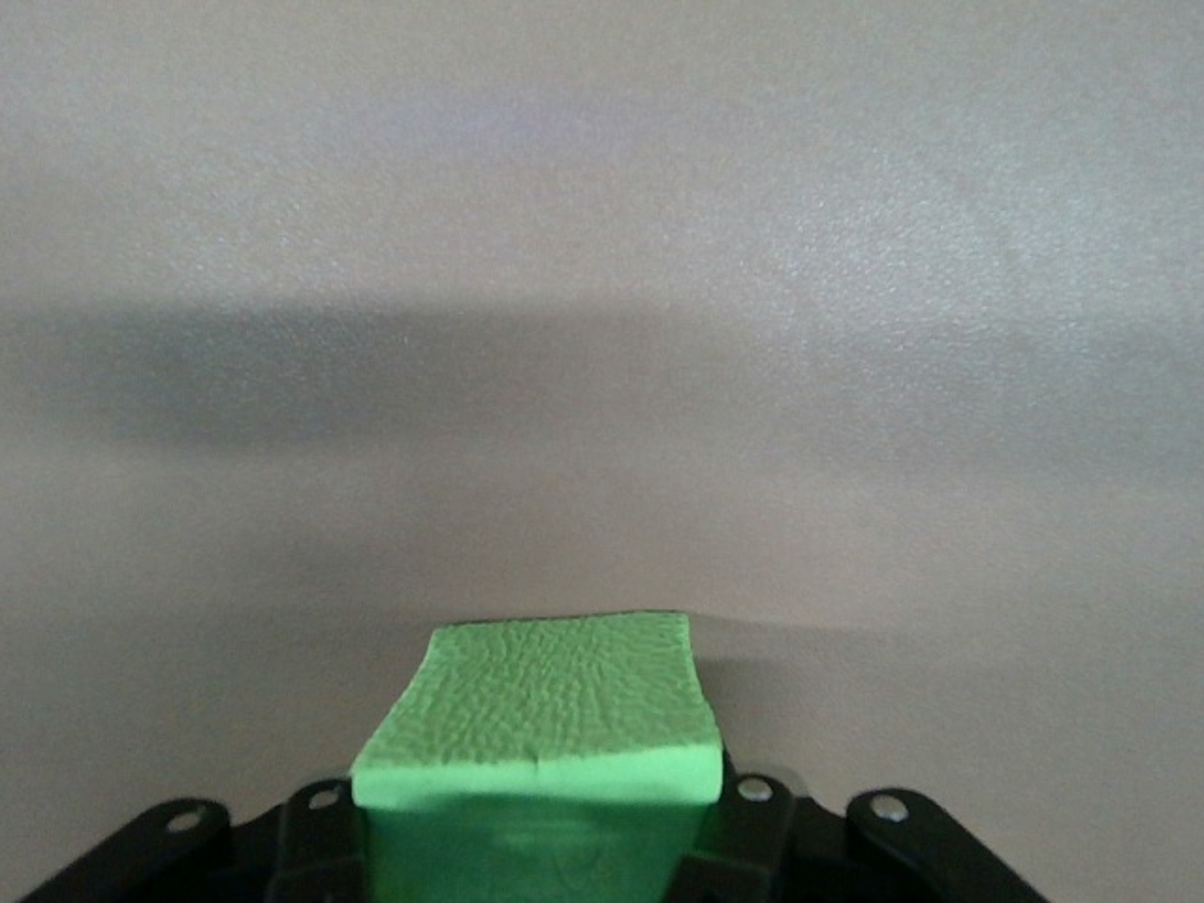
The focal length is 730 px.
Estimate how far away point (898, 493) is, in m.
0.154
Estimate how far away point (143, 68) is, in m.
0.145
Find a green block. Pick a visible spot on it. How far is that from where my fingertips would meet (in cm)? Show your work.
Where the fingertips would meet: at (558, 719), depth ≈ 16.4 cm
Green block: at (546, 762), depth ≈ 11.0 cm
Forward = object depth - fingertip depth = 11.0 - 16.4 = -5.4 cm
Right of the fingertips ≈ 0.2 cm
Down from the fingertips ≈ -1.3 cm
Straight-line distance = √(forward² + right² + down²) = √((-5.4)² + 0.2² + (-1.3)²) = 5.6 cm
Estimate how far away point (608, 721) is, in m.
0.120
